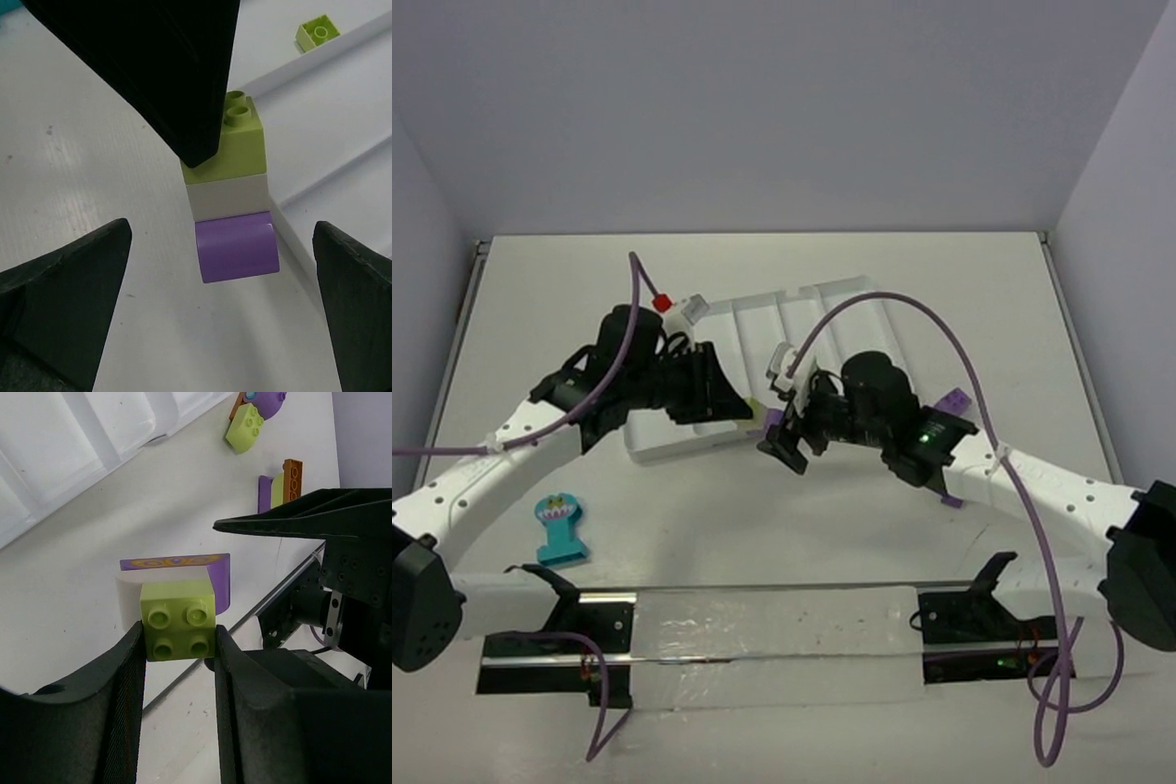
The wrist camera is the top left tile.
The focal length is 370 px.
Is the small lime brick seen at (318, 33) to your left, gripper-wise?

no

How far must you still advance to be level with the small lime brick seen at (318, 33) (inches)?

around 10.4 inches

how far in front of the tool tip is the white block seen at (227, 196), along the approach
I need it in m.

around 0.006 meters

